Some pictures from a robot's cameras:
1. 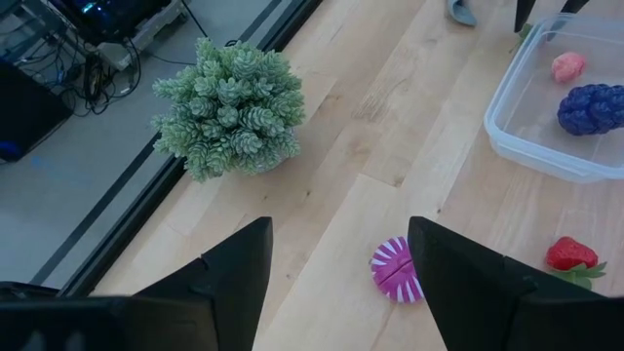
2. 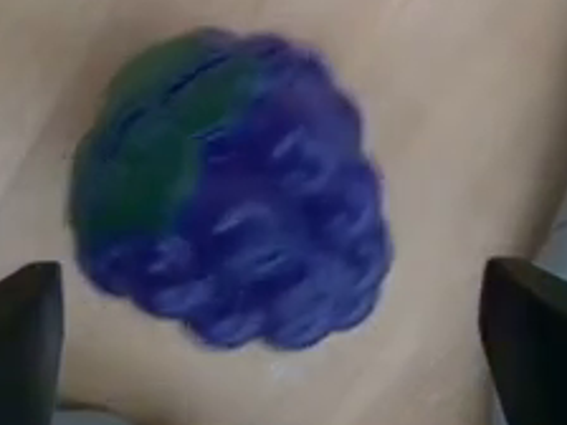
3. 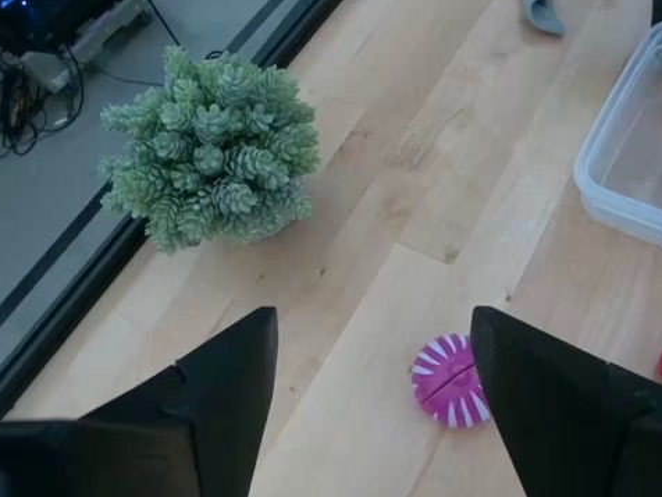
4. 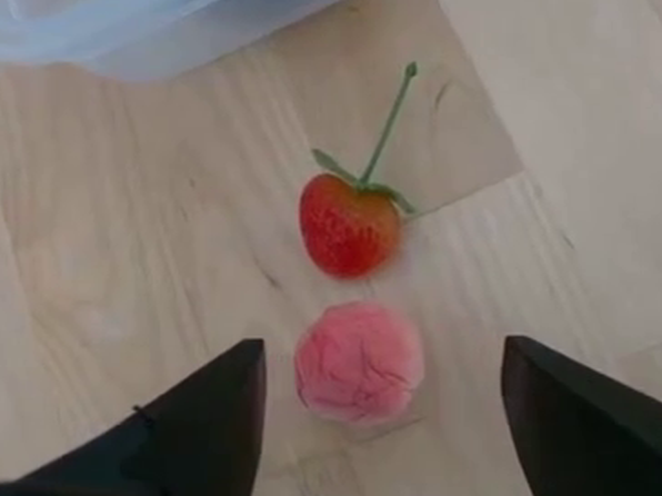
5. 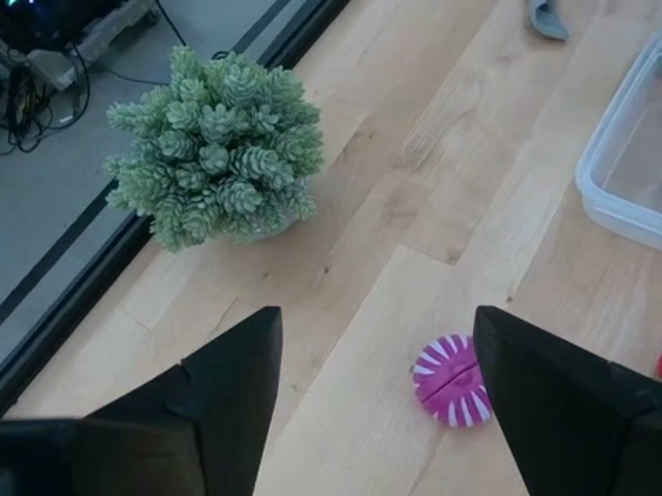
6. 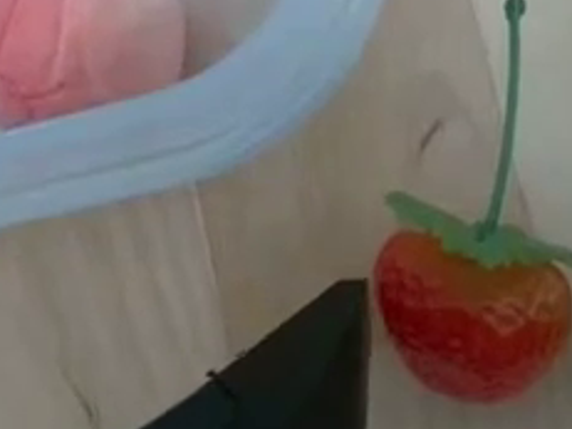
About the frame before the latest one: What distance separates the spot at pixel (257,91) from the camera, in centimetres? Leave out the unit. 28.5
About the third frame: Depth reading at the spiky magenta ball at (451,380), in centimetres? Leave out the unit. 25.9
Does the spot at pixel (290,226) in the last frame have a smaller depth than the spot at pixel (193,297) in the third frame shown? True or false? true
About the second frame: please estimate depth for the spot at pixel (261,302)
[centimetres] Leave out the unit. 11.4
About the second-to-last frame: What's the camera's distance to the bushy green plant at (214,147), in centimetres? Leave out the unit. 27.2
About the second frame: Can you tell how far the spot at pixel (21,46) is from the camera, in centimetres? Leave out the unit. 12.9
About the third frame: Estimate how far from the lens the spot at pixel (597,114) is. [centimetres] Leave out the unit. 36.3
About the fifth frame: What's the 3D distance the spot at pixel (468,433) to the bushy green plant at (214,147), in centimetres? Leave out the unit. 23.7
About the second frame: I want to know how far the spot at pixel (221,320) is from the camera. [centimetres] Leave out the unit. 11.4
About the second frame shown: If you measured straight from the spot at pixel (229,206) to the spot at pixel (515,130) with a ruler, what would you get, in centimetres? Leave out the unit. 8.8
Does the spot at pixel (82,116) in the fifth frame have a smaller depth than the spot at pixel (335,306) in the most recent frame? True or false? false
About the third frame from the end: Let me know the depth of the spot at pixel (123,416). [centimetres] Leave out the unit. 15.4
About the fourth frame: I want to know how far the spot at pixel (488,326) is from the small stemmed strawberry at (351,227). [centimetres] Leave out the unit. 4.0
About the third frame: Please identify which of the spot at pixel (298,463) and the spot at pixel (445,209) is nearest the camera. spot at pixel (298,463)
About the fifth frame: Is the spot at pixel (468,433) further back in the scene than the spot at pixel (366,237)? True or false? false
